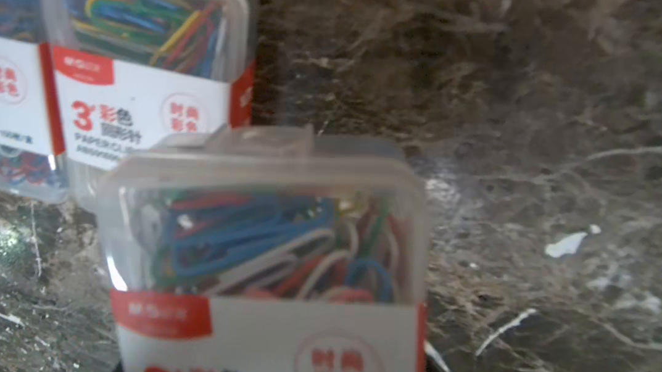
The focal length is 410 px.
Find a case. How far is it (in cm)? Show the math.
Position in the image: (121, 13)
Endpoints: (47, 2), (255, 37)
Apparent size = √((255 − 47)² + (37 − 2)²) = 211 px
True size ≈ 5.3 cm
Distance from the camera = focal length × true size ÷ apparent size = 410 × 5.3 ÷ 211 = 10.3 cm
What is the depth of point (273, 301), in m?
0.06
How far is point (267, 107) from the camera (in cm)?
12.4
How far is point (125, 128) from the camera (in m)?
0.11
